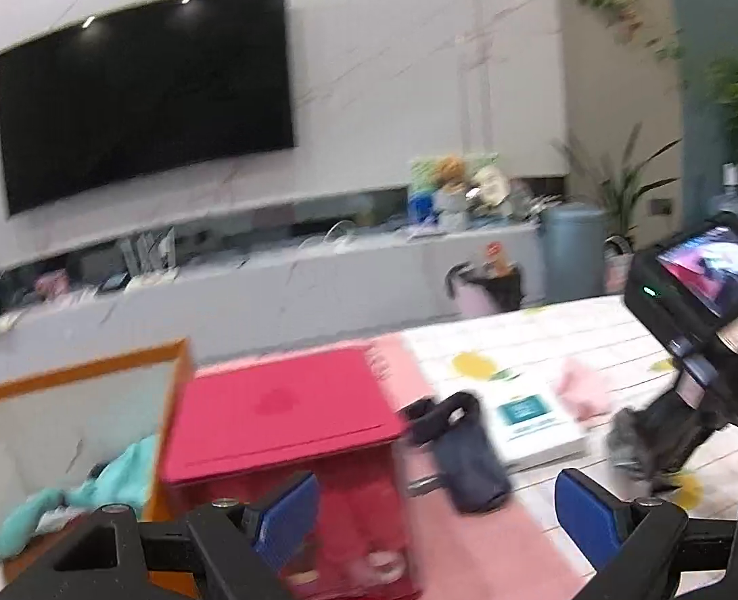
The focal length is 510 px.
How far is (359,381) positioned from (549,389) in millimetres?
219

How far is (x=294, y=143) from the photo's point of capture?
69.57 inches

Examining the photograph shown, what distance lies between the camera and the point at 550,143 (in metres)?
2.055

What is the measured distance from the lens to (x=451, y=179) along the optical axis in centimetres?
194.0

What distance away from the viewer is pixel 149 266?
5.913ft

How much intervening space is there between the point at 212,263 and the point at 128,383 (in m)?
1.503

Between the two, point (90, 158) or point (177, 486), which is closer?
point (177, 486)

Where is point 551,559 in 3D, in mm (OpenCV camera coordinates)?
(109, 156, 262)

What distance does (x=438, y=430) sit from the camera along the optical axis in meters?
0.394

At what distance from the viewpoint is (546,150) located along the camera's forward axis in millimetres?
2061

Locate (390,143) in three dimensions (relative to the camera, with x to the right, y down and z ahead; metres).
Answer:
(0.073, -0.617, 1.925)

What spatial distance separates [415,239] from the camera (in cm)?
182.3

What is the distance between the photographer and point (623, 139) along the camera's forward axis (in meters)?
2.114

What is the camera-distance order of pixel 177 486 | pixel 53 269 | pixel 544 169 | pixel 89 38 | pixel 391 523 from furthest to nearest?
pixel 544 169
pixel 53 269
pixel 89 38
pixel 391 523
pixel 177 486

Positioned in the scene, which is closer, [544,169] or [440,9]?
[440,9]

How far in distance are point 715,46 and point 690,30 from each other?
8.55 inches

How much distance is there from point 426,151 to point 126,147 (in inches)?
45.61
